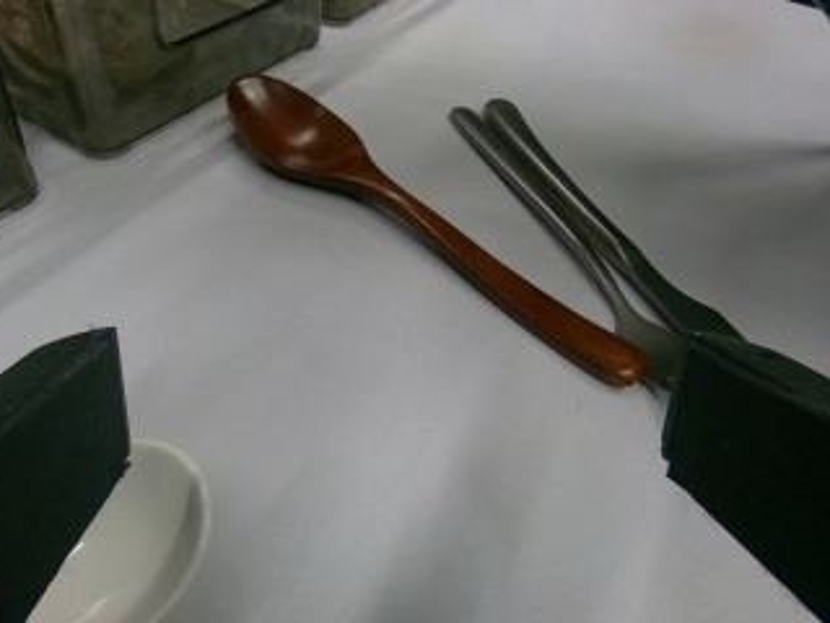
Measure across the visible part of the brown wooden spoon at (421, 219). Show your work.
True span ≈ 17.6 cm
Opposite edges: (229, 91), (643, 368)
Apparent span = √((643 − 229)² + (368 − 91)²) = 498 px
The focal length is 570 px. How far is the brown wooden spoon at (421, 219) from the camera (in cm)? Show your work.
Distance from the camera = focal length × true span ÷ apparent span = 570 × 17.6 ÷ 498 = 20.1 cm
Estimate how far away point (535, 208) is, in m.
0.22
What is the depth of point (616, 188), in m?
0.24
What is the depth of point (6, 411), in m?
0.07
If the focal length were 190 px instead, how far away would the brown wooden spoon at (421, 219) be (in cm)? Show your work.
Distance from the camera = focal length × true span ÷ apparent span = 190 × 17.6 ÷ 498 = 6.7 cm
